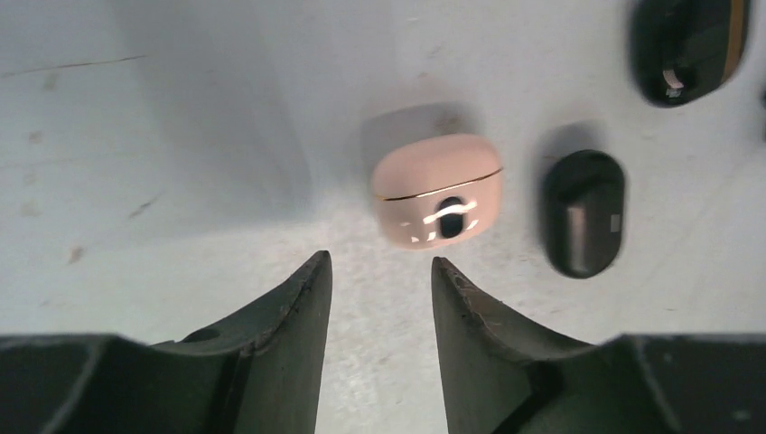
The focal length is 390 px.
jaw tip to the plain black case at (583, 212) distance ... 10 centimeters
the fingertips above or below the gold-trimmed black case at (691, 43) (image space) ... below
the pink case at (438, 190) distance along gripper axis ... 2 centimeters
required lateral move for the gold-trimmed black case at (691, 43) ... right
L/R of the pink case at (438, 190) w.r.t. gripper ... right
